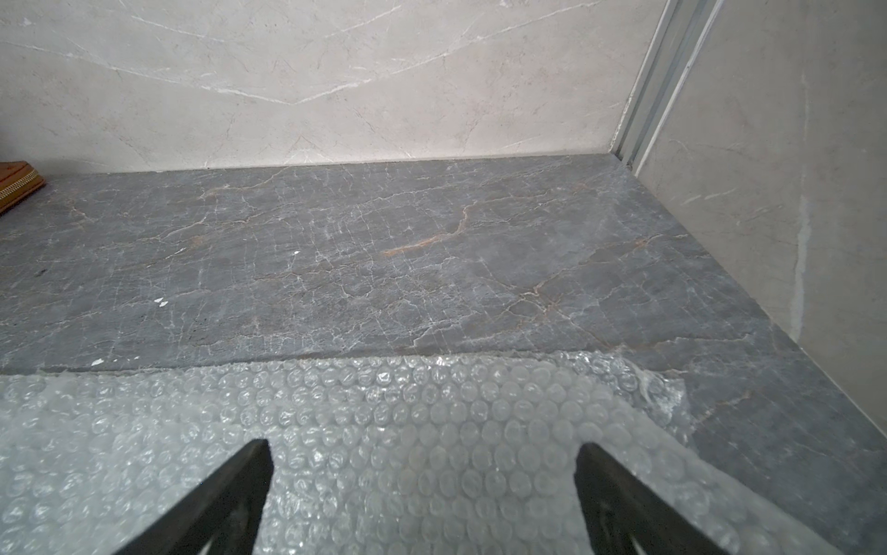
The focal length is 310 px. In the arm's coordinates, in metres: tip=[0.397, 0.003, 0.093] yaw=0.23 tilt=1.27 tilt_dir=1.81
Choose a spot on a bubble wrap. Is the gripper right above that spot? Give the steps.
Bubble wrap: pixel (423, 453)
Where the gripper would land: (433, 518)
Gap right in the picture ≈ -0.006 m
Gap up in the picture ≈ 0.027 m
Picture right, in the arm's axes = (cos(yaw), sin(yaw)) = (cos(0.23), sin(0.23)) = (0.974, 0.228)
Picture up, in the arm's axes = (-sin(yaw), cos(yaw)) = (-0.228, 0.974)
Move = gap right · picture right + gap up · picture up = -0.006 · (0.974, 0.228) + 0.027 · (-0.228, 0.974) = (-0.012, 0.025) m
Target = tip + move = (0.397, 0.003) + (-0.012, 0.025) = (0.385, 0.028) m
Distance to move = √((-0.012)² + 0.025²) = 0.028 m
Lined up (within 0.02 m)? 0.028 ≥ 0.02, so no
